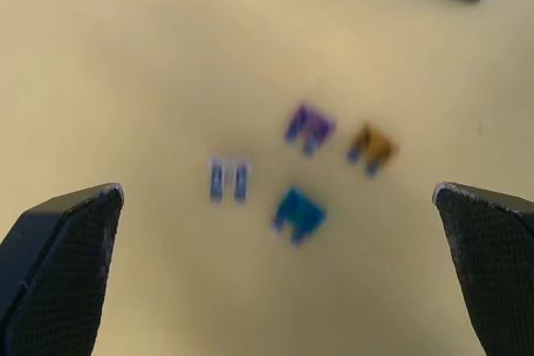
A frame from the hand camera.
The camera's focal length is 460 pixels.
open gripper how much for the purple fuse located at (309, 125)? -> 1.8 cm
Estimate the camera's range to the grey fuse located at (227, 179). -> 19.7 cm
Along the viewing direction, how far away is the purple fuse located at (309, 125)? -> 20.4 cm
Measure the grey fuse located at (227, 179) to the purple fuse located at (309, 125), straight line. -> 4.4 cm
